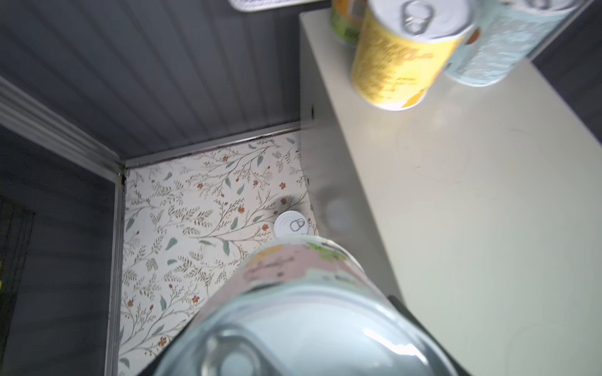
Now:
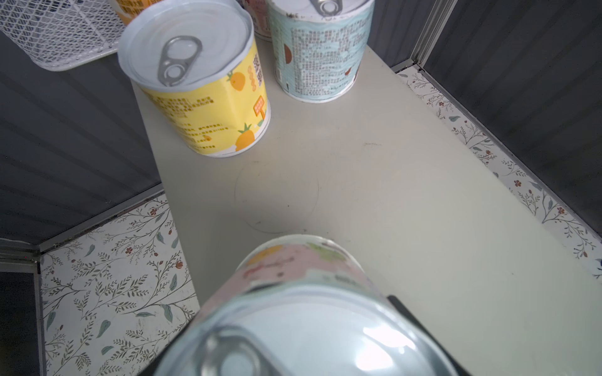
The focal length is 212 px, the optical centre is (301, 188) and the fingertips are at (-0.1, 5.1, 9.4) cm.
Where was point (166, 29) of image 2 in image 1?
out of view
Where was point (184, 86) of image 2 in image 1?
[424, 39]
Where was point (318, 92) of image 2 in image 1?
[477, 76]
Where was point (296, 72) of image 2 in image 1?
[470, 53]
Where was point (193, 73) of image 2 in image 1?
[430, 31]
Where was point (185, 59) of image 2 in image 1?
[423, 18]
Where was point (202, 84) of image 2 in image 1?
[439, 41]
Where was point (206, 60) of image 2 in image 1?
[437, 24]
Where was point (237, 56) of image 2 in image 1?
[467, 26]
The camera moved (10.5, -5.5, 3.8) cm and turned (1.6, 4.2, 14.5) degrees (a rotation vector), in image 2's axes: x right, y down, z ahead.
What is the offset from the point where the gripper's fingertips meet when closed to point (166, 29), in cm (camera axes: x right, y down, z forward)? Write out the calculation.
Same point in image 1: out of view, so can't triangulate
Depth by eye ~ 12.4 cm
Right of the camera ~ -7.9 cm
Down from the camera ~ -8.7 cm
Offset = (right, down, depth) - fingertips = (-7.9, -8.7, 12.4) - (-0.1, 5.1, 9.4) = (-7.8, -13.8, 3.0) cm
If I closed now, would that point be between the fingertips? no
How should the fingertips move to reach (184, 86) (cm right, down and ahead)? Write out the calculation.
Same point in image 1: (424, 39)
Lens distortion: small
Without the rotation = (424, 39) rotated by (-1.6, -4.2, -14.5) degrees = (364, 30)
Parallax in x = 364 - 184 = 180 px
Pixels from centre = 364 - 301 = 63 px
Depth = (focal length * move right - pixels from centre * move ahead) / parallax = (212 * 10.5 - 63 * 3.8) / 180 = (2226 - 239.4) / 180 = 1986.6 / 180 = 11.0 cm
Right of the camera ~ -6.1 cm
Down from the camera ~ -5.0 cm
Offset = (right, down, depth) - fingertips = (-6.1, -5.0, 11.0) - (-0.1, 5.1, 9.4) = (-6.0, -10.1, 1.6) cm
If I closed now, would that point be between the fingertips? no
